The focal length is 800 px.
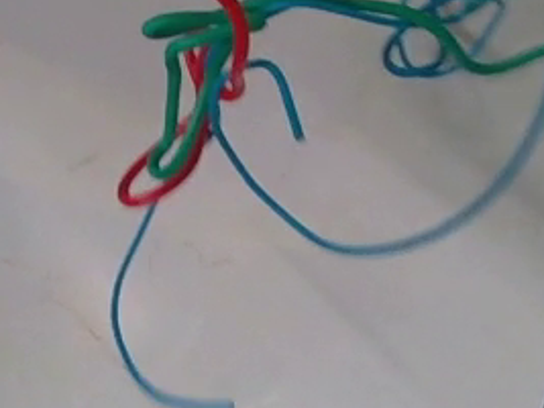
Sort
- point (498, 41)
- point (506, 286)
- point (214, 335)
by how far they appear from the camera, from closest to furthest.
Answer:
point (506, 286) → point (498, 41) → point (214, 335)

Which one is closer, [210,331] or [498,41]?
[498,41]

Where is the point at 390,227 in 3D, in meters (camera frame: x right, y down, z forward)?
(0.037, 0.007, 0.257)

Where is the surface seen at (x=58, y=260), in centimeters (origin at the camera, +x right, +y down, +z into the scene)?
(-8.8, 2.3, 32.9)

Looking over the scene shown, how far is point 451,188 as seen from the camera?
250 mm

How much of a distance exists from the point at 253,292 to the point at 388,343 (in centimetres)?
5.2

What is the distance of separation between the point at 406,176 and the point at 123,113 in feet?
0.437

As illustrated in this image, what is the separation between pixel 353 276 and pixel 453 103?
0.209 feet

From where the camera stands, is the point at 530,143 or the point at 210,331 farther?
the point at 210,331

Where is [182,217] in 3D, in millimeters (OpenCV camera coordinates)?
(-34, 5, 302)

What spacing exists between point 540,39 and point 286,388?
135 millimetres

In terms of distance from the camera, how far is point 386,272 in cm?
25.4

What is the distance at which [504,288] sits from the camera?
0.233m

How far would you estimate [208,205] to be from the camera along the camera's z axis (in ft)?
0.972

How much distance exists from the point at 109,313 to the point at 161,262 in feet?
0.097

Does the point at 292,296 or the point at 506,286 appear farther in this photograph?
the point at 292,296

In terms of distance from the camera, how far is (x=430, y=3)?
0.890ft

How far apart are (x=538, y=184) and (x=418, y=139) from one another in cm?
4.1

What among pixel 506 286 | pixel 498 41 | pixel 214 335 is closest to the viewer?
pixel 506 286

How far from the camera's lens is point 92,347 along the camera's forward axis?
0.306 m

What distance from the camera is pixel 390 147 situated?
0.867ft

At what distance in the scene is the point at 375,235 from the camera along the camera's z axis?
0.258 m

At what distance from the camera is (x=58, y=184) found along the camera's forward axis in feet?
1.122
